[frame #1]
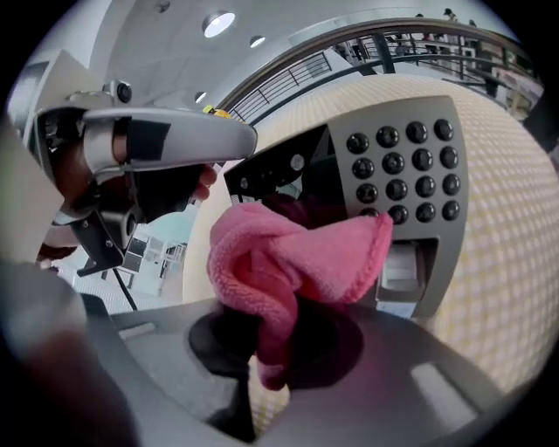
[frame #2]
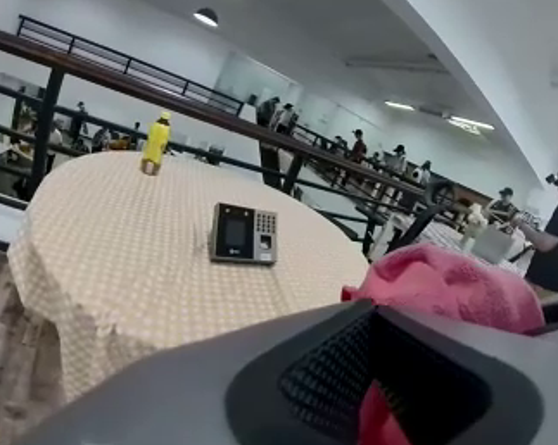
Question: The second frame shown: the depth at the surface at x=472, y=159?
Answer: 557.5 centimeters

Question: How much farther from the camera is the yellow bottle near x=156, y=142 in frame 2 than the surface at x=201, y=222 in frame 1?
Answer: 45.7 centimeters

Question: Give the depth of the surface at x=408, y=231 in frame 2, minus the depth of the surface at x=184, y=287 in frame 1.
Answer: 91.5 centimeters

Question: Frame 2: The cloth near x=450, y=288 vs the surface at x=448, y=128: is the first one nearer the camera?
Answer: Yes

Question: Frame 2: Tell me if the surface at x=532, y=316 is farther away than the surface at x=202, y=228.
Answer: No

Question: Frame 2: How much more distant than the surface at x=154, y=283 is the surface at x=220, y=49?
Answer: 615.1 centimeters

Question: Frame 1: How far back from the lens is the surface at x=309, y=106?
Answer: 36.8 centimeters

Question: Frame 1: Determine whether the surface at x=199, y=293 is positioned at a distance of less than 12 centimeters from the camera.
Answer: No

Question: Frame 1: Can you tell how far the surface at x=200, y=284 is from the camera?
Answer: 30.5 centimeters

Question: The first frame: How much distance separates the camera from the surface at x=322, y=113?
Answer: 29.5 centimeters

